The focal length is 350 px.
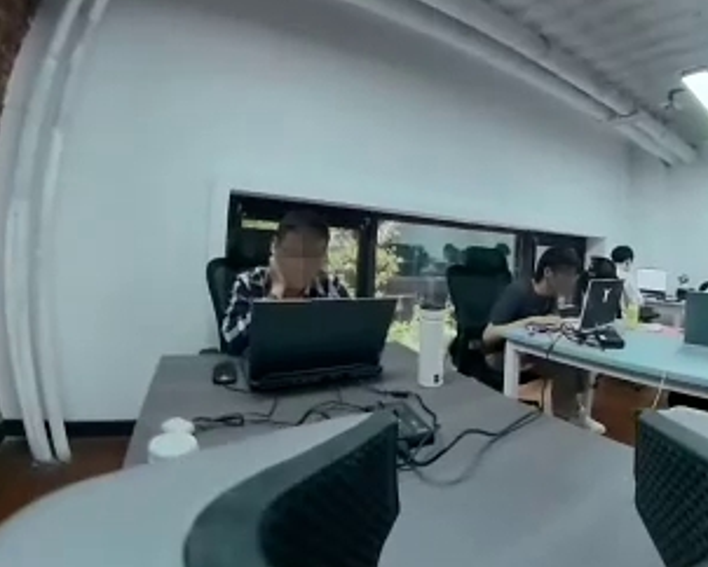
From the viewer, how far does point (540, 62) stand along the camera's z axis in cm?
170.9

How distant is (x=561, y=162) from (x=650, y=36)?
141.0 cm

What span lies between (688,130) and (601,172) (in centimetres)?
123.1

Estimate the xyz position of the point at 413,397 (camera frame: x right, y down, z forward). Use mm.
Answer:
(129, 272, 840)

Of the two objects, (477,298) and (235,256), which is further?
(477,298)

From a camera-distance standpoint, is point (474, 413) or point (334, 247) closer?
point (474, 413)

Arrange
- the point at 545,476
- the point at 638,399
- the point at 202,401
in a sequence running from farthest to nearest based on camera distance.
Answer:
the point at 638,399 > the point at 202,401 > the point at 545,476

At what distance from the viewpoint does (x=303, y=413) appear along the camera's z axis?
0.779 m

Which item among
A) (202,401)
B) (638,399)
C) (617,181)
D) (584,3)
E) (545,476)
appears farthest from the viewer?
(617,181)

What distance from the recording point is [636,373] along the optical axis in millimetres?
886

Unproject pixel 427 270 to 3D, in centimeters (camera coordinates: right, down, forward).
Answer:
(54.8, -9.5, 269.5)

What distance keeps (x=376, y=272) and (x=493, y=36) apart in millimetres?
1718

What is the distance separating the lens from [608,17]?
161.8 centimetres

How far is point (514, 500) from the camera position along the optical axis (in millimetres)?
435

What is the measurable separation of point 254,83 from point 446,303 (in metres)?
2.024

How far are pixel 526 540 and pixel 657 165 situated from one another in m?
4.469

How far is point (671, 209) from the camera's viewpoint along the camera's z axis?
9.104 ft

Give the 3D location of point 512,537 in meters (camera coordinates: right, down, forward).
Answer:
(0.163, 0.325, 0.366)

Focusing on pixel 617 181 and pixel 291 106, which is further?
pixel 617 181

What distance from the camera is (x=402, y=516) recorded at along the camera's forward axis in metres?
0.445

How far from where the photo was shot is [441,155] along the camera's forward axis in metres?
2.415

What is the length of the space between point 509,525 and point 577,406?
5.125 feet

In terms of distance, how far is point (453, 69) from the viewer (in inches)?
91.07
